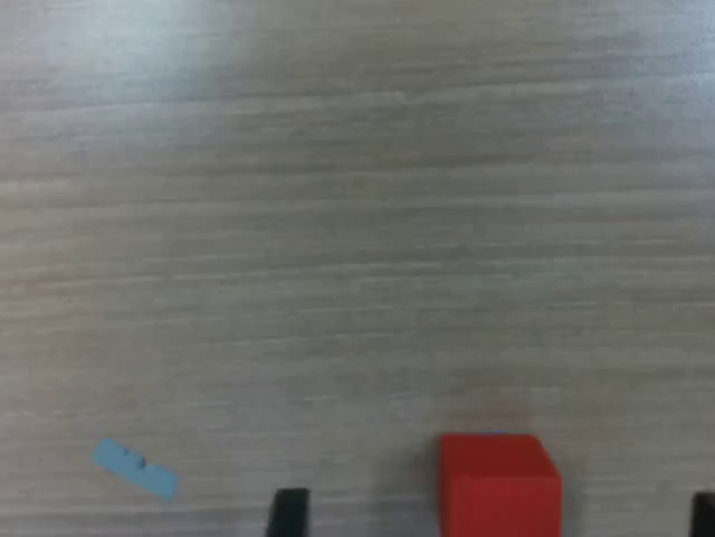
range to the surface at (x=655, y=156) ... 16.7 centimeters
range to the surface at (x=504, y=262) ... 17.1 centimeters
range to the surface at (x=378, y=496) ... 18.2 centimeters
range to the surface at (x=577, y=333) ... 17.4 centimeters
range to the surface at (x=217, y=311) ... 17.4 centimeters
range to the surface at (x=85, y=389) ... 17.8 centimeters
